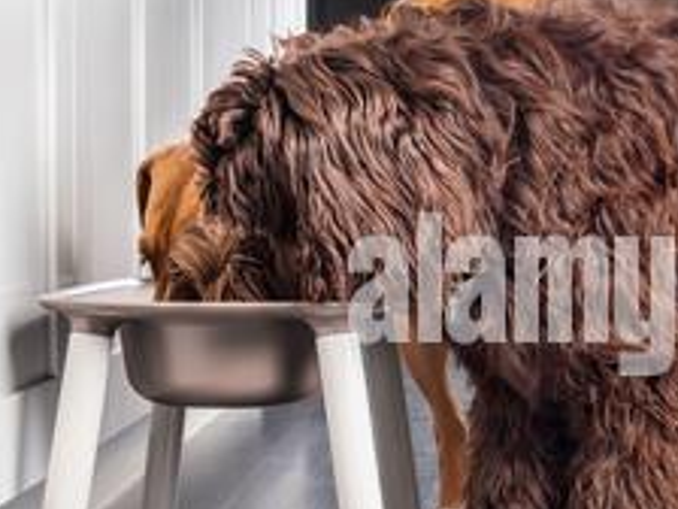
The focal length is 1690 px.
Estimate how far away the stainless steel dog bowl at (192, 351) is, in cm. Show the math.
Endpoints: (48, 293), (345, 332)
Real size ≈ 29.7 cm
Apparent size = √((345 - 48)² + (332 - 293)²) = 300 px
Distance from the camera = focal length · real size / apparent size = 1690 · 29.7 / 300 = 167.3 cm
